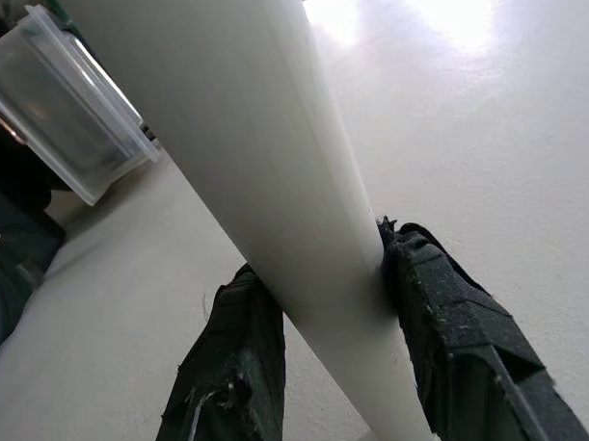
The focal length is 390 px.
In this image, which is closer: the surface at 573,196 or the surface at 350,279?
the surface at 350,279
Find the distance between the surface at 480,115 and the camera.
25.4 centimeters
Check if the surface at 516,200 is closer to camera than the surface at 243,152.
no
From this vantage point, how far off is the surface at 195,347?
7.1 centimeters
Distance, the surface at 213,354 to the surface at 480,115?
25.1 centimeters
